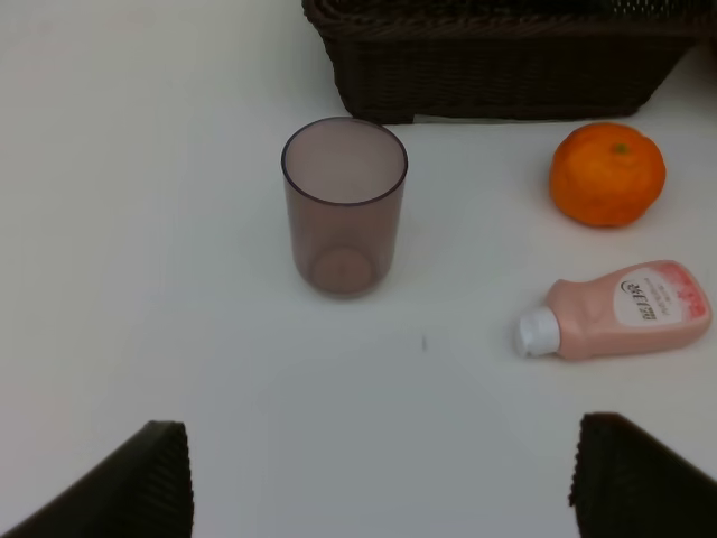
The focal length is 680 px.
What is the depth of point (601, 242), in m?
0.475
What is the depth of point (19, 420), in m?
0.392
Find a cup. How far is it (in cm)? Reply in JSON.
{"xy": [344, 206], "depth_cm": 35.7}
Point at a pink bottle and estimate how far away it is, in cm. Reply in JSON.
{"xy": [616, 325], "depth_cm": 39.9}
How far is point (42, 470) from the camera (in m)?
0.375
